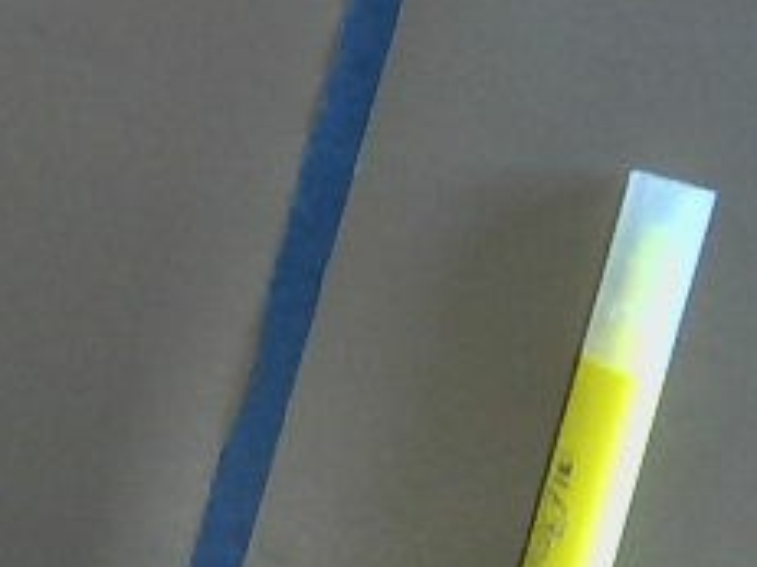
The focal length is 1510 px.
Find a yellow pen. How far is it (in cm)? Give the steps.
Location: (666, 214)
Opposite edges: (535, 511), (620, 535)
Apparent span = √((620 − 535)² + (535 − 511)²) = 88 px
True span ≈ 1.6 cm
Depth = focal length × true span ÷ apparent span = 1510 × 1.6 ÷ 88 = 27.5 cm
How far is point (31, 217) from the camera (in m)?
0.295
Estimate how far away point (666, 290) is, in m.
0.276
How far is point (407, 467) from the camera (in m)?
0.291
